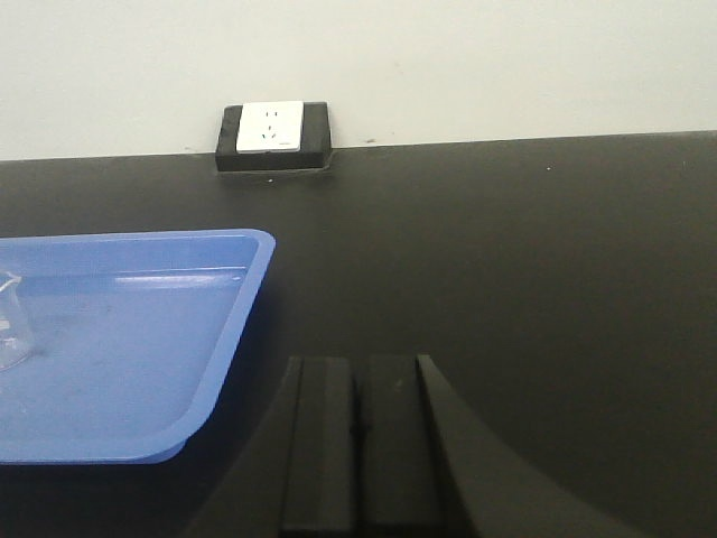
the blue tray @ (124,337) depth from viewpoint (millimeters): 421
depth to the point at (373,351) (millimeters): 390
